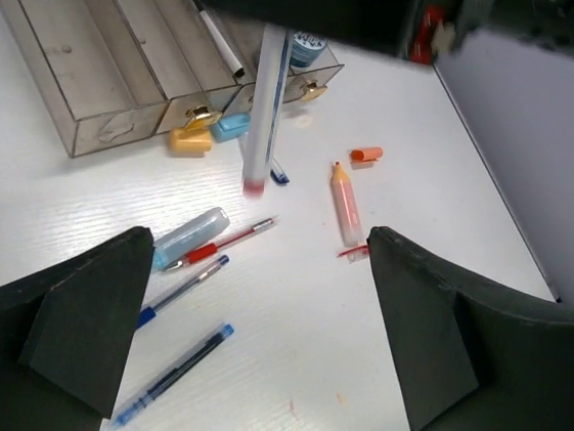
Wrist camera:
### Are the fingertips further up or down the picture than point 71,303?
up

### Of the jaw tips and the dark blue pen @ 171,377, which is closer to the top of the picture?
the jaw tips

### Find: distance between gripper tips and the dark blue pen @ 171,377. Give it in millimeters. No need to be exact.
226

